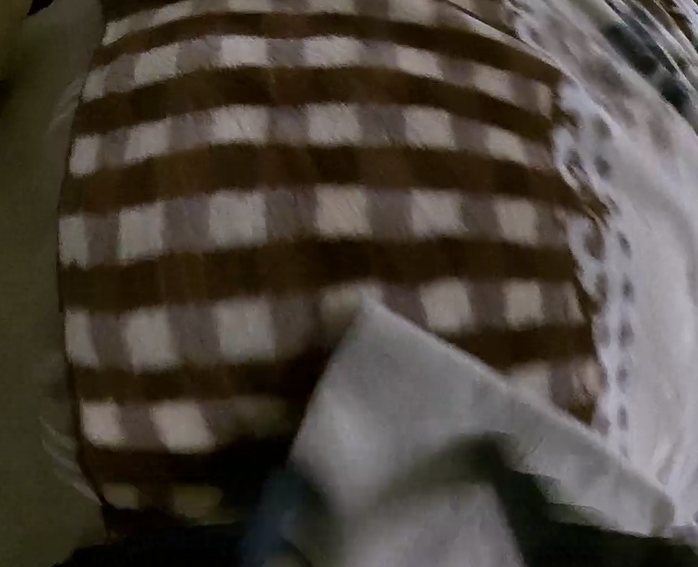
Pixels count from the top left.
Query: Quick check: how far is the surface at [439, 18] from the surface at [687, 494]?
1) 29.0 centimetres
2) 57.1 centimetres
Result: 1
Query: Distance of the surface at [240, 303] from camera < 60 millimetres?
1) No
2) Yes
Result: 1
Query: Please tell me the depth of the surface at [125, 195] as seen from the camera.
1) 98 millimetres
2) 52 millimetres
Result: 1
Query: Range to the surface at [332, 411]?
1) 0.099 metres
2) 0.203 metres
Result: 1
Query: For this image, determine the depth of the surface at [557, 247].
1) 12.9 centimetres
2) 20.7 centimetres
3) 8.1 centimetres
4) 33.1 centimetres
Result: 1
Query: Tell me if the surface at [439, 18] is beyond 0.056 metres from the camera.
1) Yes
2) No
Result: 1
